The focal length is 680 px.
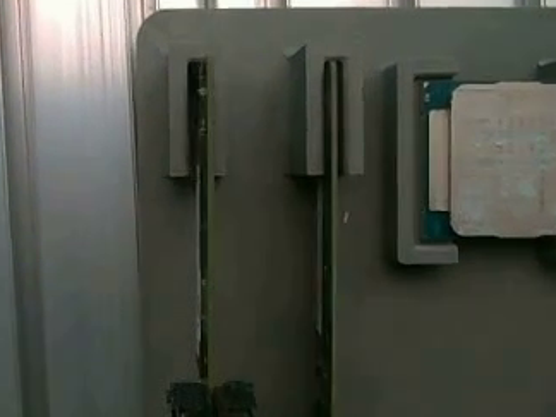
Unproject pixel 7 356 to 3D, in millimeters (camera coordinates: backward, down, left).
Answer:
(-199, 46, 83)

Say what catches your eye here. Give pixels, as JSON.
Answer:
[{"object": "ram", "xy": [203, 237]}]

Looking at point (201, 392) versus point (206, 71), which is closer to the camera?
point (201, 392)

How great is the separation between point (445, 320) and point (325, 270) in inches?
1.83

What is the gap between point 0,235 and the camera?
19.8 centimetres

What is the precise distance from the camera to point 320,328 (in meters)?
0.199

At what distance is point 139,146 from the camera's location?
0.655 ft

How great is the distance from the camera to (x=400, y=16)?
20.9 centimetres

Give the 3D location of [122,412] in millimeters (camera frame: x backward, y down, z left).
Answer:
(-205, 63, 48)

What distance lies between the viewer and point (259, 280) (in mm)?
204

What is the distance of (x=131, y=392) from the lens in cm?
20.5

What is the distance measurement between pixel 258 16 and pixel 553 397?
0.146 m

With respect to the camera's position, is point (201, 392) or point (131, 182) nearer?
point (201, 392)

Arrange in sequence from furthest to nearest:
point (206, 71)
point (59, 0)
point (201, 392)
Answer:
point (59, 0)
point (206, 71)
point (201, 392)

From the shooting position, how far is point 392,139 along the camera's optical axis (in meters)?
0.200

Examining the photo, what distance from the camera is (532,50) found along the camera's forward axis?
0.216 meters

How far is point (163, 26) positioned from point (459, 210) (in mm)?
100

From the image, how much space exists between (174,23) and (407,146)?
0.251 ft
